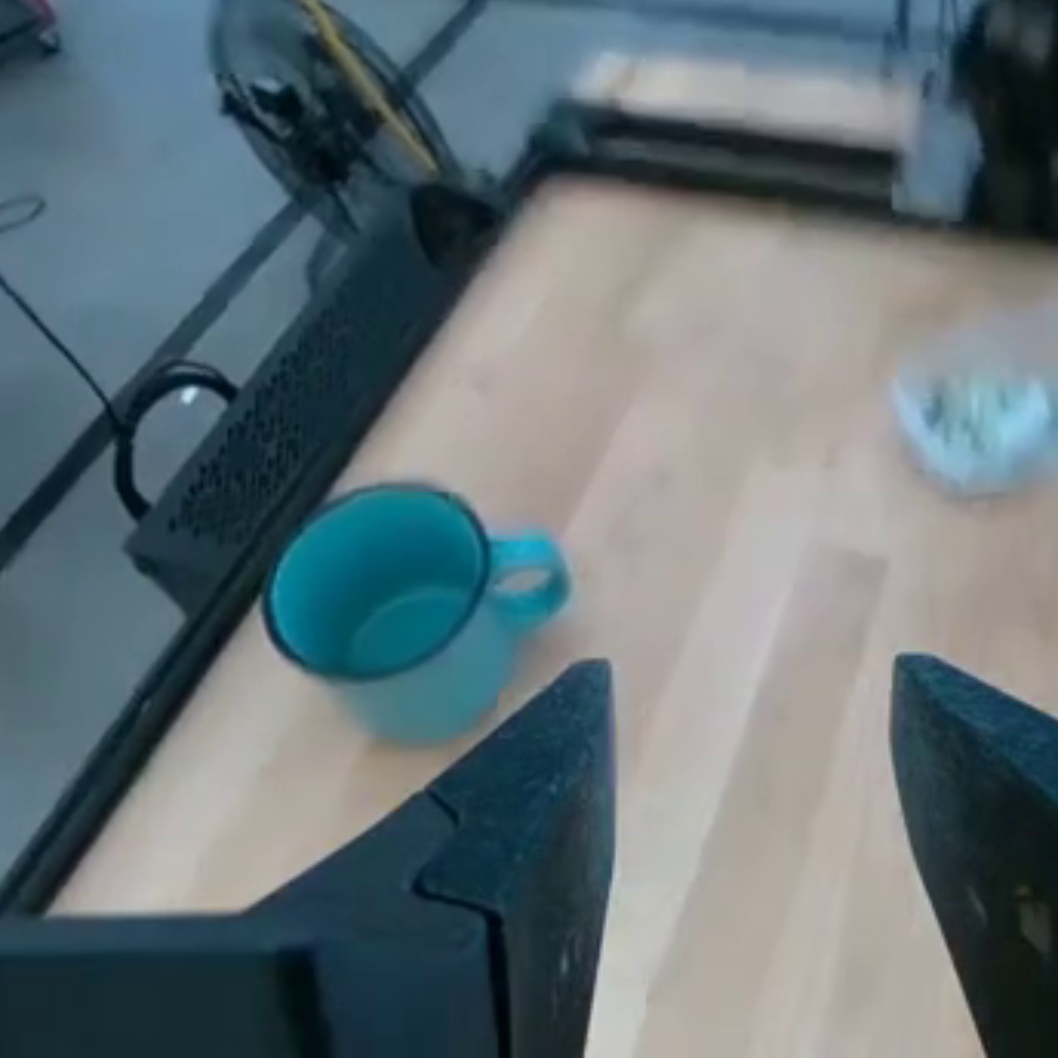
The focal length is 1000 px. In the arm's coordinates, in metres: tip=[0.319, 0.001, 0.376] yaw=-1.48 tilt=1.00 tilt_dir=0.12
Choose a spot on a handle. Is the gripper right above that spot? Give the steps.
Handle: pixel (527, 552)
Going straight down, the gripper lands: below the picture
Gap right in the picture ≈ -0.090 m
Gap up in the picture ≈ 0.238 m
Picture right, in the arm's axes = (cos(yaw), sin(yaw)) = (cos(-1.48), sin(-1.48)) = (0.091, -0.996)
Picture up, in the arm's axes = (-sin(yaw), cos(yaw)) = (0.996, 0.091)
Move = gap right * picture right + gap up * picture up = -0.090 * (0.091, -0.996) + 0.238 * (0.996, 0.091) = (0.229, 0.111) m
Goal = tip + move = (0.319, 0.001) + (0.229, 0.111) = (0.548, 0.112) m
Distance to move = sqrt(0.229^2 + 0.111^2) = 0.254 m
Lined up (within 0.02 m)? 0.254 >= 0.02, so no
